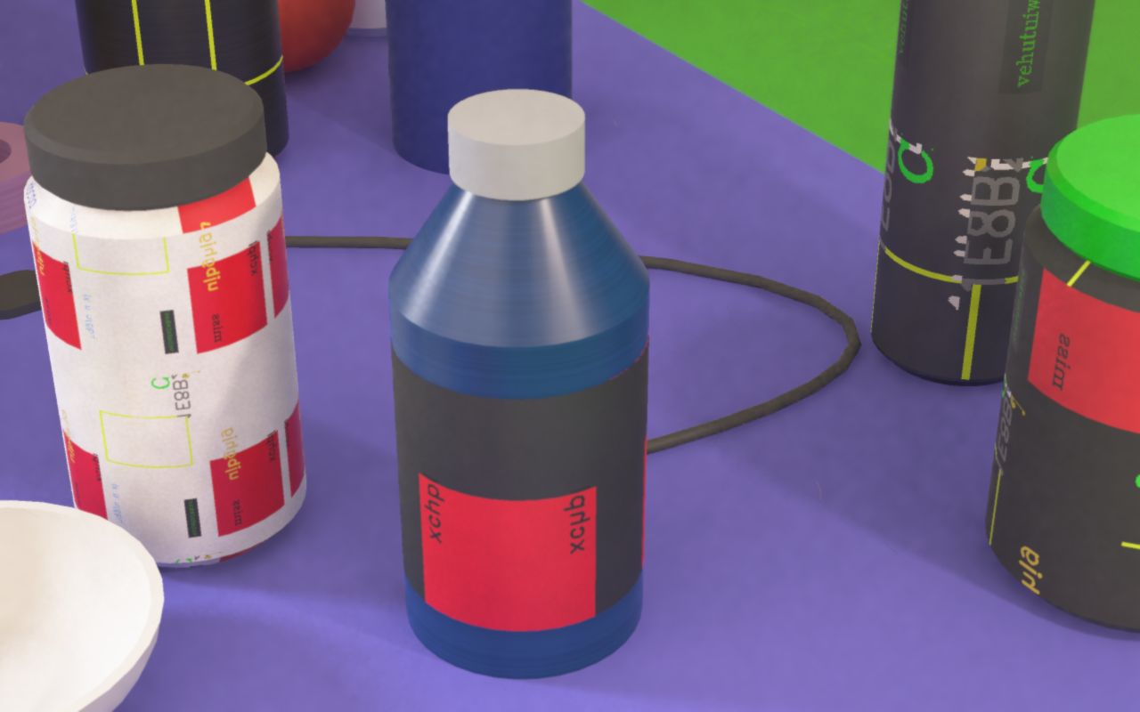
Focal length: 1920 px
Set the gripper width for the bottle at column 520, row 401: how wide is it in cm? No need to be exact. Just the number.
Answer:
6
What's the minimum gripper opening that fits around the jar at column 167, row 307 in cm? No need to be exact. Just the number.
Answer:
6
Measure longest side of the bottle at column 520, row 401. I need it in cm. No need to be exact. Just the number.
Answer:
14
